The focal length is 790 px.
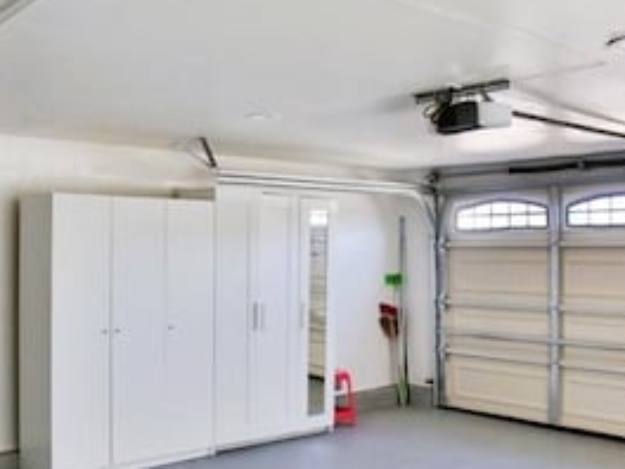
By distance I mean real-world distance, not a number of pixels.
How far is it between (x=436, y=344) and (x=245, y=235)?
106 inches

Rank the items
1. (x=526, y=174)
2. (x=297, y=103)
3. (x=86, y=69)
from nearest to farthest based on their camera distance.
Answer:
(x=86, y=69) < (x=297, y=103) < (x=526, y=174)

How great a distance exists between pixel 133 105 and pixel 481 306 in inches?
163

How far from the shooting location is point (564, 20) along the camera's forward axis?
2.83 m

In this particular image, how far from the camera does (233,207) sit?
5.88 meters

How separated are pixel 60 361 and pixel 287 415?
77.2 inches

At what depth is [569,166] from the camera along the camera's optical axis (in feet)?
21.3

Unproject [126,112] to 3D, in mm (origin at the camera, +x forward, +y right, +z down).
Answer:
(4613, -1067, -688)

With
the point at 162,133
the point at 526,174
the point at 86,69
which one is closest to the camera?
the point at 86,69

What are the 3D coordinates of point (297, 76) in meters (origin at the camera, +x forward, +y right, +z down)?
(3.75, -0.07, -0.72)

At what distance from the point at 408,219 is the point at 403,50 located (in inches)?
185

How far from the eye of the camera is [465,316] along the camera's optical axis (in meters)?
7.53

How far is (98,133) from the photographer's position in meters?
5.35

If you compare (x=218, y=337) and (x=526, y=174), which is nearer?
(x=218, y=337)

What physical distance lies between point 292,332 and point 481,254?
219 cm

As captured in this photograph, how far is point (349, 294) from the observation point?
7.42 metres

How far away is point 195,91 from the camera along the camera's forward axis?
407 centimetres

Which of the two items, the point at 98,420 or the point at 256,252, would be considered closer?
the point at 98,420

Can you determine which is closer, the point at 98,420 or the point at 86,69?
the point at 86,69

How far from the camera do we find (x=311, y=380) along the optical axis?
6525 mm

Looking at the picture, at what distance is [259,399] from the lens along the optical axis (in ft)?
19.6

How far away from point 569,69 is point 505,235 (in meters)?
3.78

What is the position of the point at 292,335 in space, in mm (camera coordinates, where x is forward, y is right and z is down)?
(6201, -160, 806)
